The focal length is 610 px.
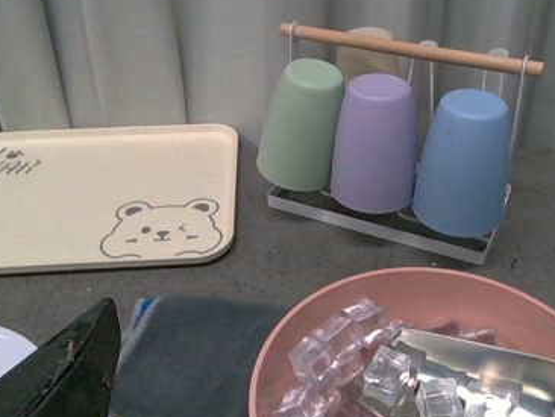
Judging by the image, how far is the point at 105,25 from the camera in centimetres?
68.1

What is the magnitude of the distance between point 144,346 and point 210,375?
0.06m

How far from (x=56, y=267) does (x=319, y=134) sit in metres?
0.27

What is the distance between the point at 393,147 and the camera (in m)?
0.50

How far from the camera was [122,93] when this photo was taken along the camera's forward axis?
0.74 meters

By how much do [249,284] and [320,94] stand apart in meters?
0.18

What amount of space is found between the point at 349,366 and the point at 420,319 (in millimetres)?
65

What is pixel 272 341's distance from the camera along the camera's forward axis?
0.35 m

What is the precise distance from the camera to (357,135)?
50.6cm

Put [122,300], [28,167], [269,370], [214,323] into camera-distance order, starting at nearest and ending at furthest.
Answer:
[269,370] → [214,323] → [122,300] → [28,167]

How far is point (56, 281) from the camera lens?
55.9cm

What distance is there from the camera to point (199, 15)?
689 millimetres

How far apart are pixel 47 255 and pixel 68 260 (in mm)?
23

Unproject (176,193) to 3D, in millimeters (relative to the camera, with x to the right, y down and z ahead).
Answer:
(-109, -17, 666)

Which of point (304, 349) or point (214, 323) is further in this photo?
point (214, 323)

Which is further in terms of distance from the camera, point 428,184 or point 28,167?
point 28,167

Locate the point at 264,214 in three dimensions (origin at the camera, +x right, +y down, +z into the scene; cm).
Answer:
(-1.3, 0.6, 63.4)

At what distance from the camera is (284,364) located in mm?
358

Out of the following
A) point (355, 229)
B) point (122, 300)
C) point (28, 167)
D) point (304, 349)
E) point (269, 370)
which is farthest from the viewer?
point (28, 167)

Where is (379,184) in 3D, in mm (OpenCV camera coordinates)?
(89, -21, 520)

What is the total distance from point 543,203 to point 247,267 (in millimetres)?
327

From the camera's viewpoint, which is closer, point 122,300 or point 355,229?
point 122,300

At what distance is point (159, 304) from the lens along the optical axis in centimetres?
49.9
